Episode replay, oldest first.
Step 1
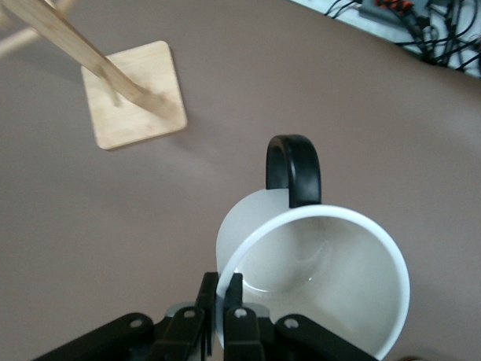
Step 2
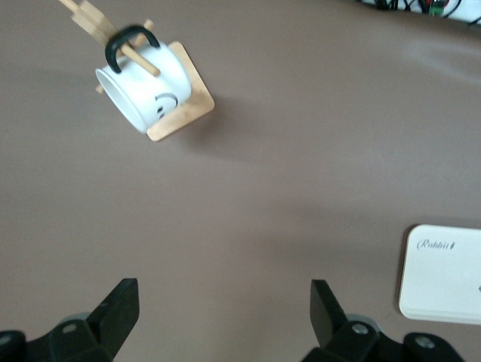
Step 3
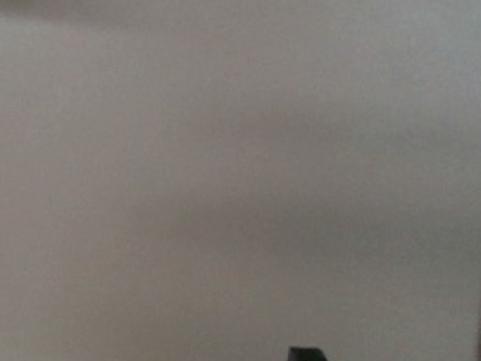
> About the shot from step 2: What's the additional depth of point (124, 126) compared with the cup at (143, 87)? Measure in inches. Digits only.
11.5
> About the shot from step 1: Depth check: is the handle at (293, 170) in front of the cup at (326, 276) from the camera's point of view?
Yes.
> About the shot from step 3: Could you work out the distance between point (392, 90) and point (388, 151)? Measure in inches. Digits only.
2.2
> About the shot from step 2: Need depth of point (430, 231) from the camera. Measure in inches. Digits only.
26.0
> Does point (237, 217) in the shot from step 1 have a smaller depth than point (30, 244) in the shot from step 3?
Yes.
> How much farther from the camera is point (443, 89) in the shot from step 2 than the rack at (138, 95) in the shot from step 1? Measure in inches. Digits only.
4.9
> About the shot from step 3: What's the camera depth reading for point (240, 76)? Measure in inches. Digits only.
24.1
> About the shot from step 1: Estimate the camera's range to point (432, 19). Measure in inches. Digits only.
19.8
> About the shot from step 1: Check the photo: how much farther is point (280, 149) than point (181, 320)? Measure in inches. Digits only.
2.1
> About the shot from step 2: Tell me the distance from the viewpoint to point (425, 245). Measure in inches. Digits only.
26.0
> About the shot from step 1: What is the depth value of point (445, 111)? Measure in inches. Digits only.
19.7
